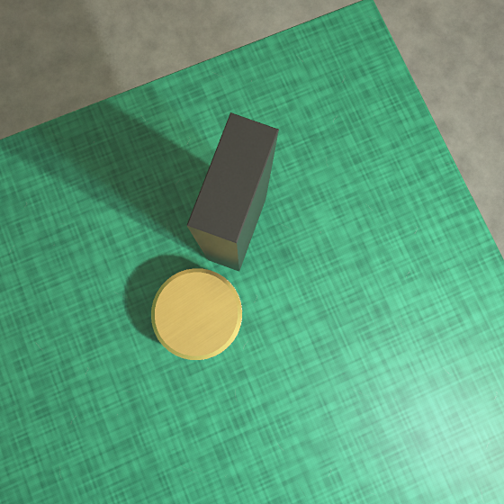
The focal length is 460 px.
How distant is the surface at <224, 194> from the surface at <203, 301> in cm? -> 16.2 cm
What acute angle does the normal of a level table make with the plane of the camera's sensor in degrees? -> 82 degrees
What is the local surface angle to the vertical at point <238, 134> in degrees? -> 90 degrees
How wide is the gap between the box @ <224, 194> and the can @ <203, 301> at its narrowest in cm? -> 1.1 cm
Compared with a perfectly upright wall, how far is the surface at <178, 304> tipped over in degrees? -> 90 degrees
